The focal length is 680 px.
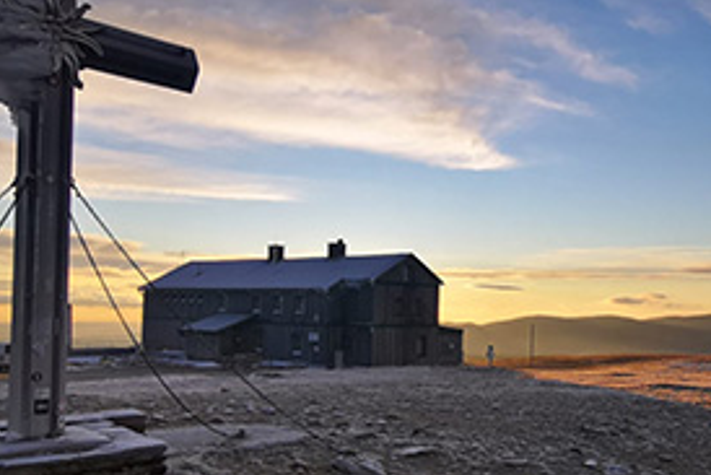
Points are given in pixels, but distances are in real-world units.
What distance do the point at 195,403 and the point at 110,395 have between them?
2.51 m

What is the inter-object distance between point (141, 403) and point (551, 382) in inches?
455

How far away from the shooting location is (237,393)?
633 inches

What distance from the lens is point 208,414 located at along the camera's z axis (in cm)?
1313

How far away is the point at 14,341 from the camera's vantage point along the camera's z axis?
273 inches

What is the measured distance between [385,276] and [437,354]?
578 centimetres

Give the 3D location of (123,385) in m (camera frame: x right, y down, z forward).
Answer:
(-5.91, 4.10, 19.01)

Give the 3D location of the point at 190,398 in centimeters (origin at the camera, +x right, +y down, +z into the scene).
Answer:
(-341, 361, 1523)

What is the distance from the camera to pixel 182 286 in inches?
1734

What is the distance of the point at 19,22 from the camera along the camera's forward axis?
705 centimetres

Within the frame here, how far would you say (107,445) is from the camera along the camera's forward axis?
6.54 metres

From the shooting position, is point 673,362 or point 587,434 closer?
point 587,434

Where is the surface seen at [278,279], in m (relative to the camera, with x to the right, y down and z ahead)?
(-3.93, 2.69, 39.76)

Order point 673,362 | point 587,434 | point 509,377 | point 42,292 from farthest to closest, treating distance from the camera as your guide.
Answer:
point 673,362, point 509,377, point 587,434, point 42,292

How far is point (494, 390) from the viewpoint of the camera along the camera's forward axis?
16.9m

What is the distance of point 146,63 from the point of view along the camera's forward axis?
25.6ft

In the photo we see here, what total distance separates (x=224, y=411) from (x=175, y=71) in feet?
24.4

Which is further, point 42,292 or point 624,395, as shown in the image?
point 624,395

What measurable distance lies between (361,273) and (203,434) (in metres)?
25.7

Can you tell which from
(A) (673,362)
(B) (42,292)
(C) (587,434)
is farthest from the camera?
(A) (673,362)

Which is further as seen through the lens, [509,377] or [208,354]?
[208,354]

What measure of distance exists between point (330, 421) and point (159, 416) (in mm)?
3135

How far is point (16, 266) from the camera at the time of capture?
6932 mm
